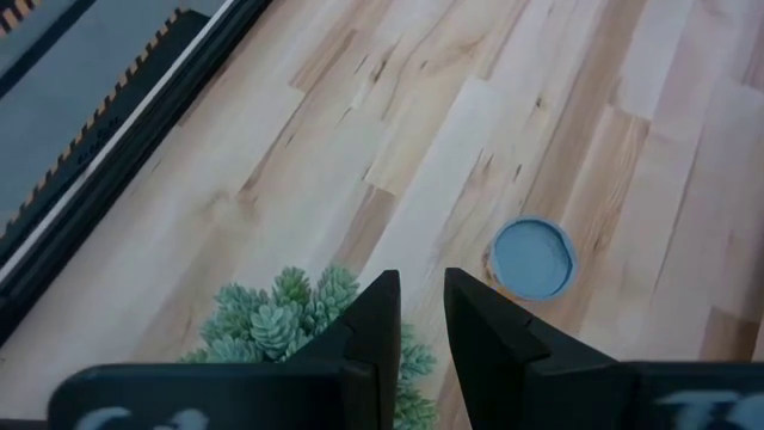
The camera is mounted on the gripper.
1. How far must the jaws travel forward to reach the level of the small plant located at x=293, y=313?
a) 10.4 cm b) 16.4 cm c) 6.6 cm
c) 6.6 cm
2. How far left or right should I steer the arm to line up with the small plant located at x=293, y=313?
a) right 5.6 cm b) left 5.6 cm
b) left 5.6 cm
